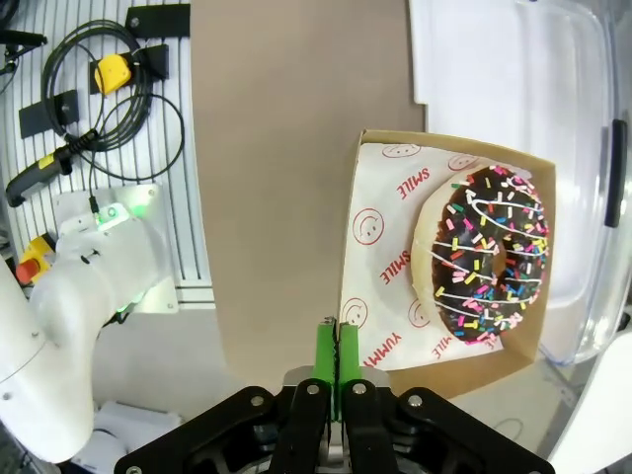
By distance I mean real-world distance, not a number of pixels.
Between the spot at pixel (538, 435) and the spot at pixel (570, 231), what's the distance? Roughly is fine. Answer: 2345mm.
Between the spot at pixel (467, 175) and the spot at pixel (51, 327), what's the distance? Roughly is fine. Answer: 426mm.
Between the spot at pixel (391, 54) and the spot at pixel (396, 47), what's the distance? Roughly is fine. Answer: 11mm.
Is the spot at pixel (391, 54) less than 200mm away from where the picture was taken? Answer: No.
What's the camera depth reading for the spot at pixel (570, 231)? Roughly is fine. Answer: 436mm.
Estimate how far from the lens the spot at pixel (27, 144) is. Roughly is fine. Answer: 504mm.
